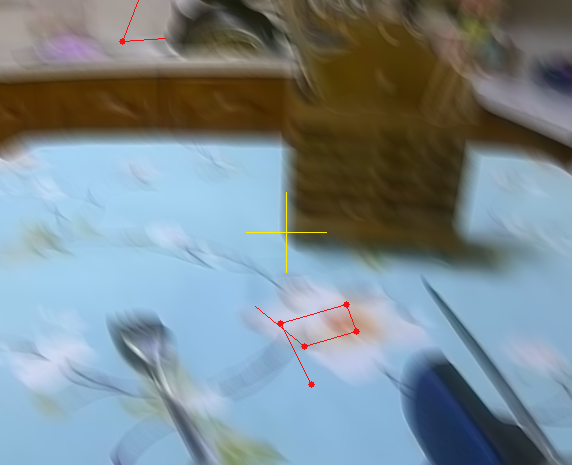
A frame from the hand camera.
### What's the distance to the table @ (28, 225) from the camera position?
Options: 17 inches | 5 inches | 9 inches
17 inches

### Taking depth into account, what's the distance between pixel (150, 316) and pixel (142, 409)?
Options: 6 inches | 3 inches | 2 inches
3 inches

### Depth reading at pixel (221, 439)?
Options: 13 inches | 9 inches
9 inches

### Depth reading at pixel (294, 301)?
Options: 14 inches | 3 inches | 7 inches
14 inches

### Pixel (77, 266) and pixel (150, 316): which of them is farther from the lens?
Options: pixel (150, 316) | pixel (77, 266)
pixel (77, 266)

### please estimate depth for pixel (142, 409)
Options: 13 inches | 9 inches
9 inches

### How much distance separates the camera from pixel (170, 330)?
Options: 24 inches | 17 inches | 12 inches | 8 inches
12 inches

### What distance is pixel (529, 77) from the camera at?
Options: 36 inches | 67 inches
67 inches

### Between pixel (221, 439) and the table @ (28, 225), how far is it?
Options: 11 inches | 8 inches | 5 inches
11 inches

